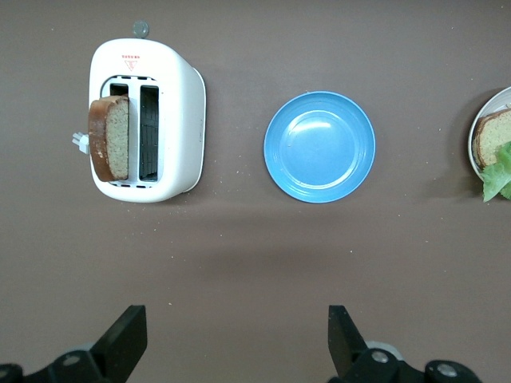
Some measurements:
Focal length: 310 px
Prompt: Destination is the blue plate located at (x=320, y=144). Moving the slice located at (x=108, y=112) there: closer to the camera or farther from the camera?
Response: Farther.

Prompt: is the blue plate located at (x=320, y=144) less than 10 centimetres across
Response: No.

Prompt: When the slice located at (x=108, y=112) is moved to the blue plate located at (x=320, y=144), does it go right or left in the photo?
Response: Right.

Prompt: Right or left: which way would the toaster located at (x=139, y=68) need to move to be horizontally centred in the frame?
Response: Right.

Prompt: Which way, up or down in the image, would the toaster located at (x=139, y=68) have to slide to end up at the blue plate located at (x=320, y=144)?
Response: Down.

